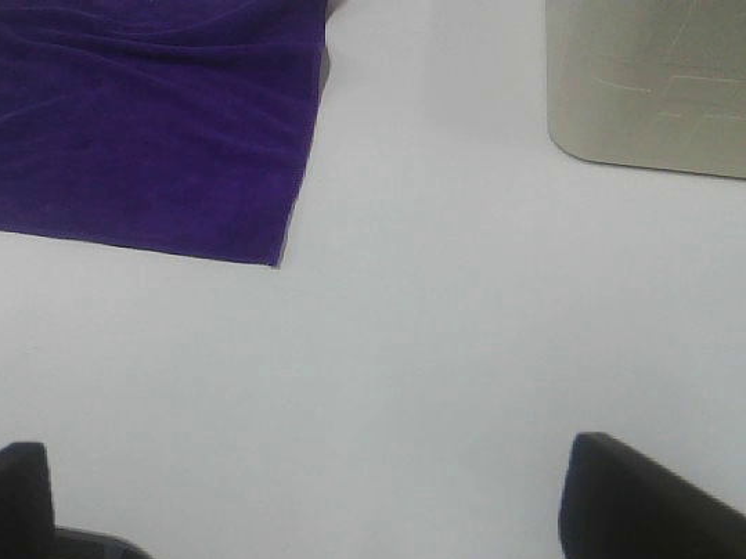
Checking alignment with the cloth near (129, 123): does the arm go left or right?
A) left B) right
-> A
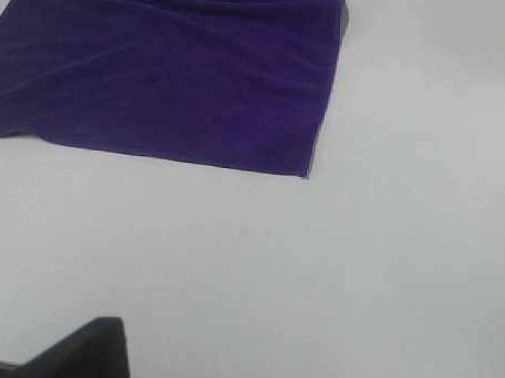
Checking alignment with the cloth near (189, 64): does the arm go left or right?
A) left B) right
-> A
